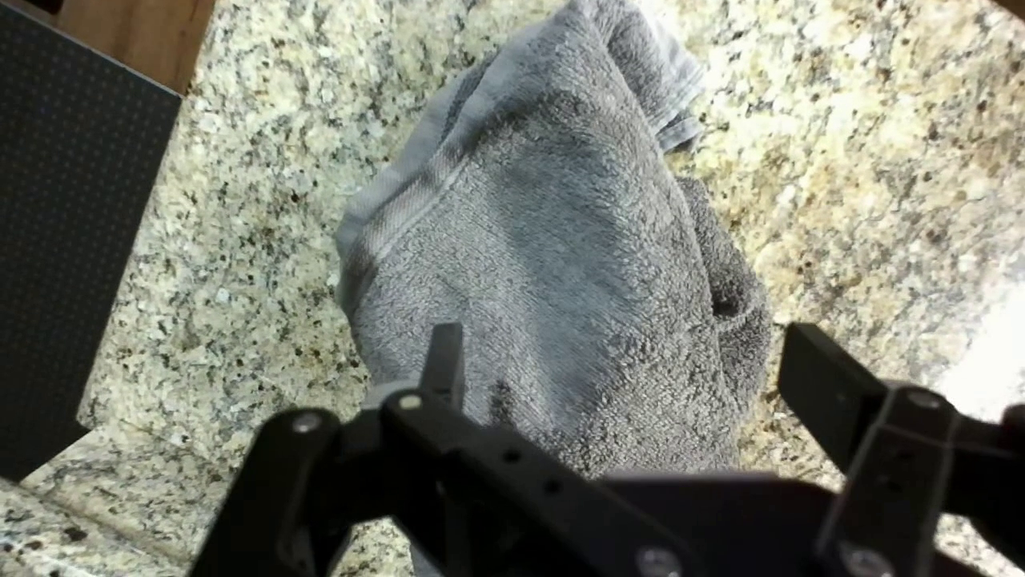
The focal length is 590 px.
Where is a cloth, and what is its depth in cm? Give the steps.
Position in the image: (528, 233)
Edge pixels: (348, 318), (715, 215)
Apparent span = sqrt((715 - 348)^2 + (318 - 215)^2) = 381 px
Real span ≈ 19.9 cm
Distance from the camera = focal length * real span / apparent span = 590 * 19.9 / 381 = 30.8 cm
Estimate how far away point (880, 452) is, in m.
0.094
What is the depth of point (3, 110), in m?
1.153
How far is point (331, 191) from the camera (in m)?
0.348
